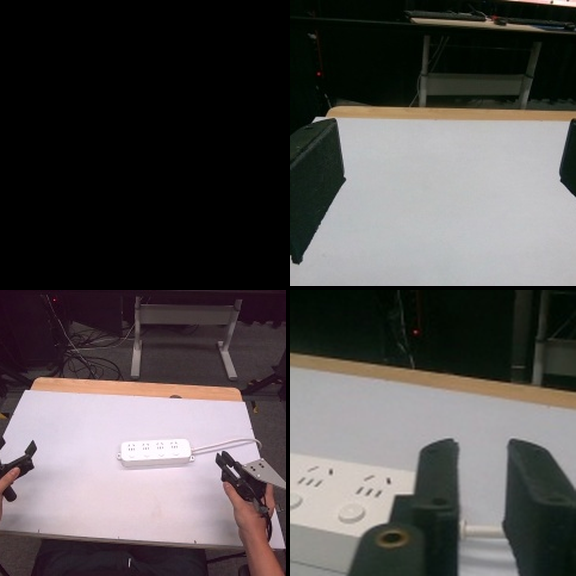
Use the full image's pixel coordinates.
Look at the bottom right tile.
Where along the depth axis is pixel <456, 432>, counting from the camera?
38.3 centimeters
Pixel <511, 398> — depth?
49.0 centimeters
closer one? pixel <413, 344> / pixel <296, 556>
pixel <296, 556>
